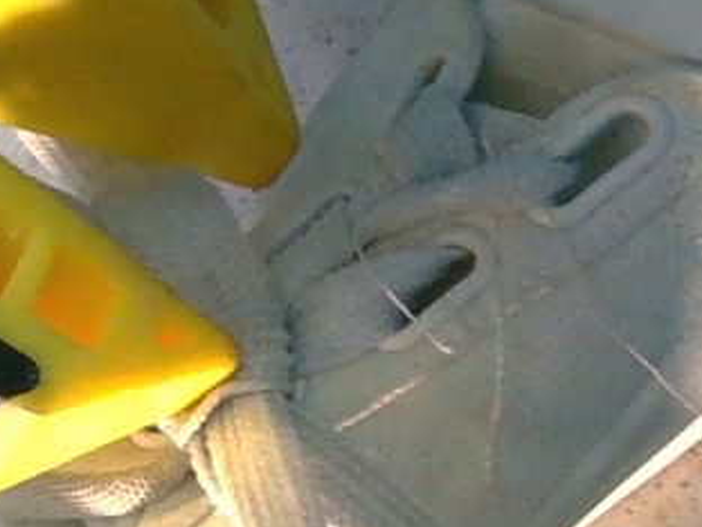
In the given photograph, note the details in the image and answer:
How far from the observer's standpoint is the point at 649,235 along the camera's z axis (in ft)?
0.42

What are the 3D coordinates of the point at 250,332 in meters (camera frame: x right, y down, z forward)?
(-0.014, 0.010, 0.123)

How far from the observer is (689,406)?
0.445 ft

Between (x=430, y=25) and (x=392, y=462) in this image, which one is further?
(x=430, y=25)

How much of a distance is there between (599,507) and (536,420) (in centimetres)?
2.4

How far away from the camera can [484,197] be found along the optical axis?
131mm

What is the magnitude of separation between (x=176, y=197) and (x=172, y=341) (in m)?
0.03

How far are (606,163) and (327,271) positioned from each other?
0.04 meters

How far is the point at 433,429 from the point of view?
128 millimetres

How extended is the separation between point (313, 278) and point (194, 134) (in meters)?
0.04

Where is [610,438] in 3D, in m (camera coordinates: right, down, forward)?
(0.039, 0.026, 0.133)

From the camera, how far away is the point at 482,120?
0.15 meters

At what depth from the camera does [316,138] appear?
172mm

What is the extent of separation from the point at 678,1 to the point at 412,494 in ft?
0.27

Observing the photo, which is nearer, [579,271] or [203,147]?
[579,271]

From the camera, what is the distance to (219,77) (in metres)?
0.14

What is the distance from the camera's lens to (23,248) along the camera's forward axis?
96 millimetres

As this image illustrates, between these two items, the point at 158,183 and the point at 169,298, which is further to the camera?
the point at 158,183

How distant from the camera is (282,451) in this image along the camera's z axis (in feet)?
0.37

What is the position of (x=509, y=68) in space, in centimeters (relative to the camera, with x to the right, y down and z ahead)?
(2.6, -3.2, 14.9)

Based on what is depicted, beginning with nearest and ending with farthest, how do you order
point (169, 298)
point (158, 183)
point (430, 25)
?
point (169, 298) → point (158, 183) → point (430, 25)

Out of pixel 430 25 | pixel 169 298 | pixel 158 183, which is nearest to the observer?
pixel 169 298
